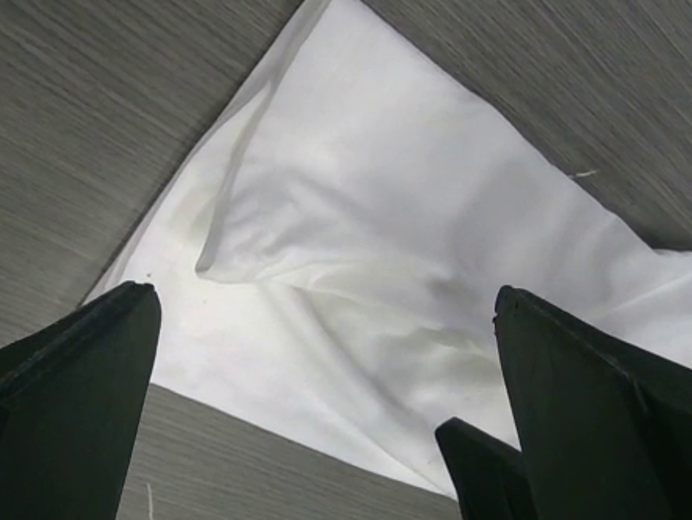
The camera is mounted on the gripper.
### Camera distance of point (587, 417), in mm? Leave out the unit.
98

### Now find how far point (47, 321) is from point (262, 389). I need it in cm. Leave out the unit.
10.7

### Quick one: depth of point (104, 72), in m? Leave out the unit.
0.245

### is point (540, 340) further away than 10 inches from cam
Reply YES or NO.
NO.

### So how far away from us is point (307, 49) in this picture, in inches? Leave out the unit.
10.4

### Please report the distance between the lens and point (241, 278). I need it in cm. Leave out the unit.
26.2

